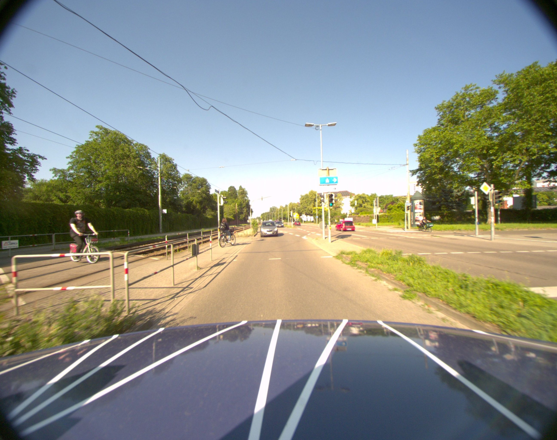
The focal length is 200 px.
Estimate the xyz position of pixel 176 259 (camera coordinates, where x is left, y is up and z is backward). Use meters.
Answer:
(4.52, -1.63, -8.58)

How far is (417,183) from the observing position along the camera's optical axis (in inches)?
1483

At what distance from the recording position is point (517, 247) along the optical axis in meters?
10.3

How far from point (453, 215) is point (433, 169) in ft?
69.0

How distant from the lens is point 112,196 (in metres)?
26.2

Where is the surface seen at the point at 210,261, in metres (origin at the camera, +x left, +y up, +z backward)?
(2.79, -1.58, -7.95)

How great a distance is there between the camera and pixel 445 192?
1686 inches

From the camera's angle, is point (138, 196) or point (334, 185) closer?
point (334, 185)

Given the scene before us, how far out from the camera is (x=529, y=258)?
7568 mm

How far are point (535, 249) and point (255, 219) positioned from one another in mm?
23868

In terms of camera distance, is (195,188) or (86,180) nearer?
(86,180)

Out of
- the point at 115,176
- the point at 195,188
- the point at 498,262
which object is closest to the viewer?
the point at 498,262

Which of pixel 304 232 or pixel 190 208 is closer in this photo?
pixel 304 232

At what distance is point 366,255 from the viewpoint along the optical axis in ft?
25.1

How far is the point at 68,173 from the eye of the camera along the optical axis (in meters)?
28.5

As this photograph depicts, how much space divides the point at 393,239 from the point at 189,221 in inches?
1349

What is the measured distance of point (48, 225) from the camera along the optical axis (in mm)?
13841

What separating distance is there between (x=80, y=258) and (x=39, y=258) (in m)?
4.98

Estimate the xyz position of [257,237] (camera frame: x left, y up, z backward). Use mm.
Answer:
(2327, -1560, -20160)

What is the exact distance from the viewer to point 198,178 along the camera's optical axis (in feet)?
172

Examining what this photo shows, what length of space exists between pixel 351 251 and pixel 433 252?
3.73 meters

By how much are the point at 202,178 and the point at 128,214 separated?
33.2 metres

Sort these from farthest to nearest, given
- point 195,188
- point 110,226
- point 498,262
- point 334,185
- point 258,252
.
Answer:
point 195,188
point 110,226
point 334,185
point 258,252
point 498,262
